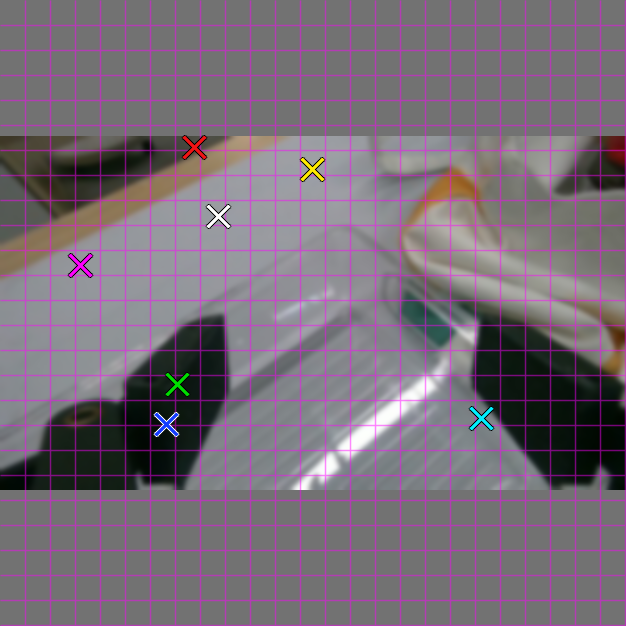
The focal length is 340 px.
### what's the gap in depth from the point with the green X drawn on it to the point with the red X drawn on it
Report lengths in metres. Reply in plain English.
The additional distance from the camera to the point with the red X drawn on it, beyond the point with the green X drawn on it, is 1.555 metres.

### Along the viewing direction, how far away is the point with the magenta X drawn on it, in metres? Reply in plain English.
Seen from the camera, the point with the magenta X drawn on it lies at a depth of 0.316 metres.

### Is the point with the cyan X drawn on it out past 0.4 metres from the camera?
No

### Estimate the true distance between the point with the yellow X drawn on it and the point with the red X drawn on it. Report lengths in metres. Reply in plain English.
distance from the point with the yellow X drawn on it to the point with the red X drawn on it is roughly 1.528 metres

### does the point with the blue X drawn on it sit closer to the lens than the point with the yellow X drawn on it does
Yes

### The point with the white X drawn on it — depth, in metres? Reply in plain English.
In camera coordinates, the point with the white X drawn on it has a depth of 0.332 metres.

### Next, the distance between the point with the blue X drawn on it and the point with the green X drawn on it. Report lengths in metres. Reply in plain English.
Measured point to point, the point with the blue X drawn on it and the point with the green X drawn on it are 0.008 metres apart.

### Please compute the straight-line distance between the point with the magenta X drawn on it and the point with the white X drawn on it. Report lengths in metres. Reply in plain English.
The straight-line distance between the point with the magenta X drawn on it and the point with the white X drawn on it is 0.135 metres.

